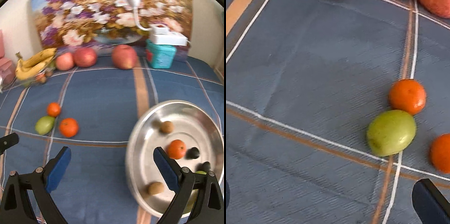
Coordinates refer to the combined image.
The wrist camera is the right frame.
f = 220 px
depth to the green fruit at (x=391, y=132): 7 in.
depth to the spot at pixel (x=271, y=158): 7 in.
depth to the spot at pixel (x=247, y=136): 7 in.
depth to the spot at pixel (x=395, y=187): 8 in.
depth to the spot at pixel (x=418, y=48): 10 in.
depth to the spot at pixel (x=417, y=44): 10 in.
